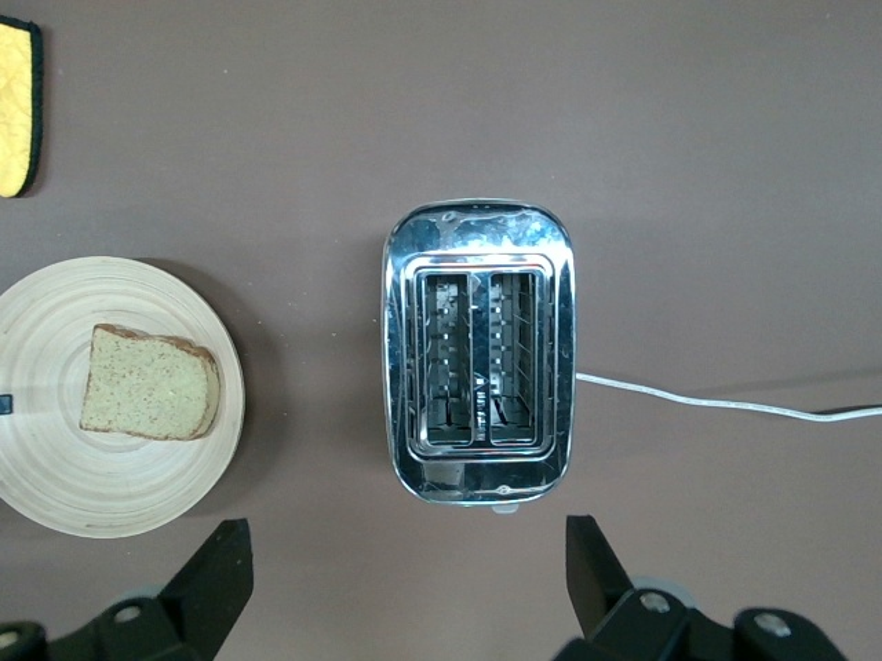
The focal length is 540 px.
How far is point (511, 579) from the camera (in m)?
0.639
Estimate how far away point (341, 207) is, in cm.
58.9
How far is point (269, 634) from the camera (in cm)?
64.7
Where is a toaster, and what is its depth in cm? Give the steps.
Location: (477, 351)
Edge pixels: (479, 200), (479, 504)
Size in the image = 504 - 200 = 304 px
Actual size ≈ 24.7 cm
Depth = focal length · actual size / size in the image = 540 · 24.7 / 304 = 43.9 cm
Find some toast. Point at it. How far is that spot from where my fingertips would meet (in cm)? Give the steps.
Where the fingertips would meet: at (409, 526), depth ≈ 16.4 cm
Toast: at (146, 383), depth ≈ 58.1 cm
Forward = object depth - fingertip depth = 58.1 - 16.4 = 41.7 cm
Right of the fingertips ≈ -31.6 cm
Down from the fingertips ≈ -0.4 cm
Distance = √(forward² + right² + down²) = √(41.7² + (-31.6)² + (-0.4)²) = 52.3 cm
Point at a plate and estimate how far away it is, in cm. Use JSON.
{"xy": [83, 482], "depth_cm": 60.2}
